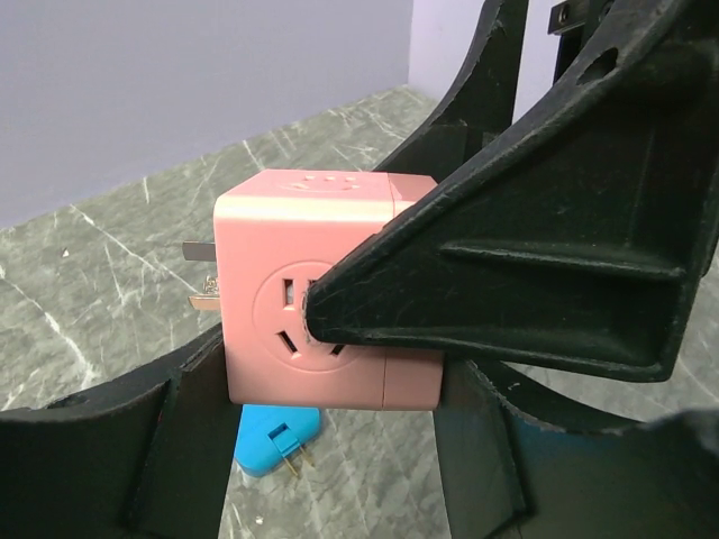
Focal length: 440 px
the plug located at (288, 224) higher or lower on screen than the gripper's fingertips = higher
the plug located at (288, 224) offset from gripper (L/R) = left 0.010 m
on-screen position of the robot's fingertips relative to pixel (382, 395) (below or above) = above
